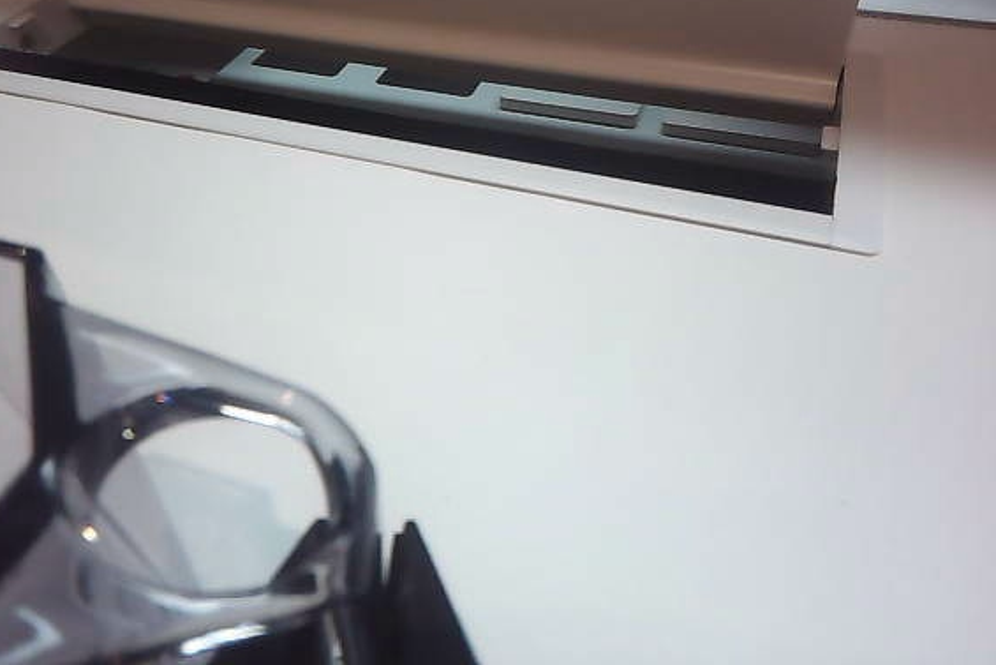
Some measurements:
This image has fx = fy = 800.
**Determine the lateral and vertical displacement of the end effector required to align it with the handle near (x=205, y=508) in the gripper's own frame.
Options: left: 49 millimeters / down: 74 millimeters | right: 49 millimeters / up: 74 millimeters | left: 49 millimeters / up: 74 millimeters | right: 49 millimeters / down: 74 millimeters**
left: 49 millimeters / down: 74 millimeters

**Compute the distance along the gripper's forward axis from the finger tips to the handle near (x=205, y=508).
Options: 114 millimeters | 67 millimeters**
67 millimeters

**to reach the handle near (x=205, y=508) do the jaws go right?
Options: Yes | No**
No

